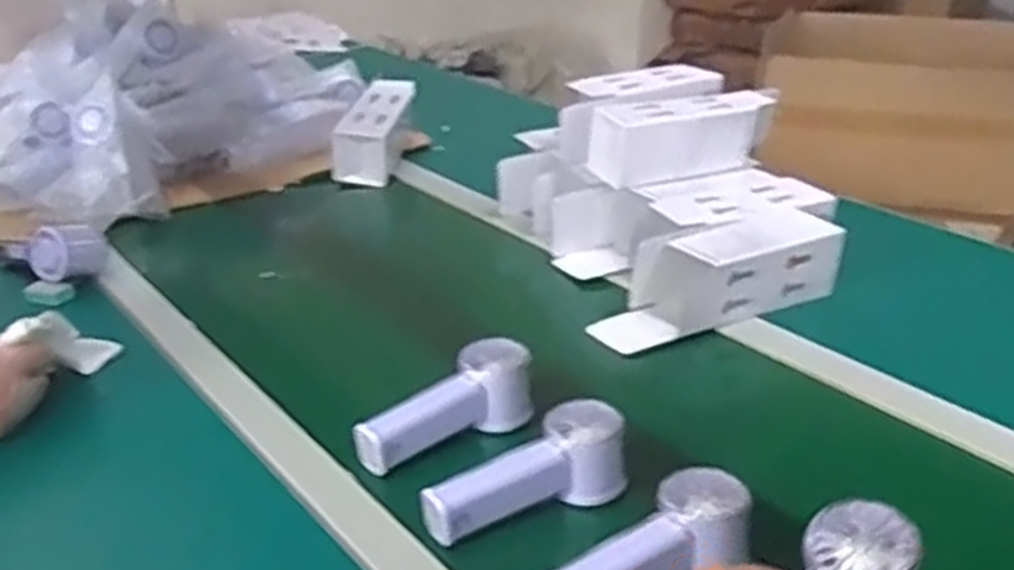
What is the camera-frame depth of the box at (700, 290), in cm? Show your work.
Edge pixels: (586, 327), (843, 250)
Actual size parallel to the image plane ≈ 26.3 cm
Size in the image = √((843 − 586)² + (327 − 250)²) = 268 px
Focal length ≈ 990 px
Depth = focal length × actual size / size in the image = 990 × 26.3 / 268 = 97.2 cm
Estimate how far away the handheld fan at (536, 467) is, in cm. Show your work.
Edge pixels: (419, 499), (623, 442)
Actual size parallel to the image plane ≈ 15.0 cm
Size in the image = √((623 − 419)² + (499 − 442)²) = 212 px
Depth = focal length × actual size / size in the image = 990 × 15.0 / 212 = 70.0 cm
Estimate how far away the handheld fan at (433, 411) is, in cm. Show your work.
Edge pixels: (352, 435), (529, 374)
Actual size parallel to the image plane ≈ 14.8 cm
Size in the image = √((529 − 352)² + (435 − 374)²) = 187 px
Depth = focal length × actual size / size in the image = 990 × 14.8 / 187 = 78.4 cm
